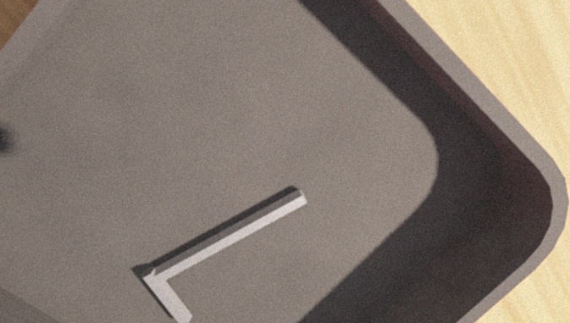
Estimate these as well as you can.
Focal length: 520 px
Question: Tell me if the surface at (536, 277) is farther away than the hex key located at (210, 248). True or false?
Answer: True.

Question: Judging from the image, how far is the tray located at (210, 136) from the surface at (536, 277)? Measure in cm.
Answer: 15.1 centimeters.

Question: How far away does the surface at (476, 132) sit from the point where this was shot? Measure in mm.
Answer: 191 millimeters.

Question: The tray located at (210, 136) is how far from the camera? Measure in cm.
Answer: 17.9 centimeters.

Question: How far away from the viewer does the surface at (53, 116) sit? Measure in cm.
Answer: 17.0 centimeters.

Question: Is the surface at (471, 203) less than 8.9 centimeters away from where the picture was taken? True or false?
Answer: False.

